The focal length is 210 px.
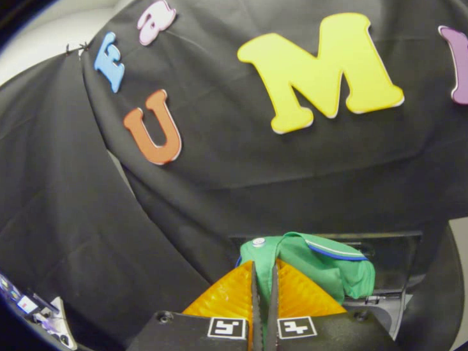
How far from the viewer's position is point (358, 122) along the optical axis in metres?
0.43

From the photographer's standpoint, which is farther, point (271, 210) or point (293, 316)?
point (271, 210)

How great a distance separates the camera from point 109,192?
0.87 m

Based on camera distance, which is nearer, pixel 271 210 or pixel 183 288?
pixel 271 210

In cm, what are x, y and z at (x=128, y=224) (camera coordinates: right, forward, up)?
(-53.5, 90.0, -26.9)

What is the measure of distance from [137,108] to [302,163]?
685 mm

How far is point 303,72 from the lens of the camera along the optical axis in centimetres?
41.7

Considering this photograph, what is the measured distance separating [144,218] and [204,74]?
807 millimetres

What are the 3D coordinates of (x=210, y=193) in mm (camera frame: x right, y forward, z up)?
(-91, 777, -75)

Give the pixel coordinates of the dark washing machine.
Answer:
[392, 260]

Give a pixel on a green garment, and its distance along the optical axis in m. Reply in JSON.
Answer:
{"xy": [322, 263], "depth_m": 0.130}

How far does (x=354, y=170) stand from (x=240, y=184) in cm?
36.6

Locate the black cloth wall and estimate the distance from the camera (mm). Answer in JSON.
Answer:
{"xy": [248, 164], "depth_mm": 638}

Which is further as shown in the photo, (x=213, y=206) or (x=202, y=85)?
(x=213, y=206)

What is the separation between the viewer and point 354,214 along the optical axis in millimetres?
569

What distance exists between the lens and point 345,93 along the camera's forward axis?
0.40 meters

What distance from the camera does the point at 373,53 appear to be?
0.31m

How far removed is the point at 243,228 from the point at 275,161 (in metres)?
0.38

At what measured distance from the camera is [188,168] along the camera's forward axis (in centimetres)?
75.4

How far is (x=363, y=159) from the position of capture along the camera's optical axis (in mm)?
474
